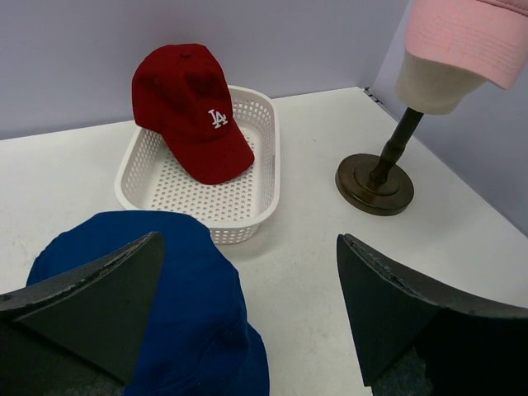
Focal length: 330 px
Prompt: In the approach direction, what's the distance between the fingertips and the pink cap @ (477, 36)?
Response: Close to 25.3 cm.

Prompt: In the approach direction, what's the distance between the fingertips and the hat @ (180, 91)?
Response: Close to 38.0 cm.

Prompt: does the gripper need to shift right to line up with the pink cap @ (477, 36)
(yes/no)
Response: Yes.

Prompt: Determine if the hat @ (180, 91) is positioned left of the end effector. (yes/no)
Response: Yes.

